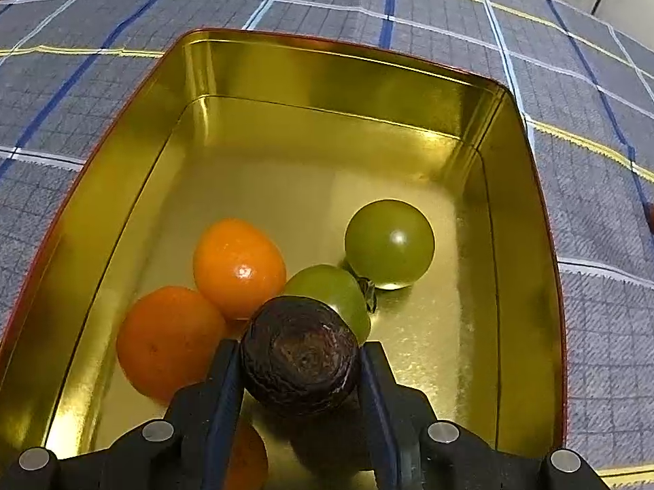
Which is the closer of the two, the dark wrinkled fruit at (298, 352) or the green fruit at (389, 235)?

dark wrinkled fruit

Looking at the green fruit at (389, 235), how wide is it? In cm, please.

3.5

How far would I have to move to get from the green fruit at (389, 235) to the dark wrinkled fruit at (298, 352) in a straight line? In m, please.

0.068

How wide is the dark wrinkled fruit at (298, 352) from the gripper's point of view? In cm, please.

3.0

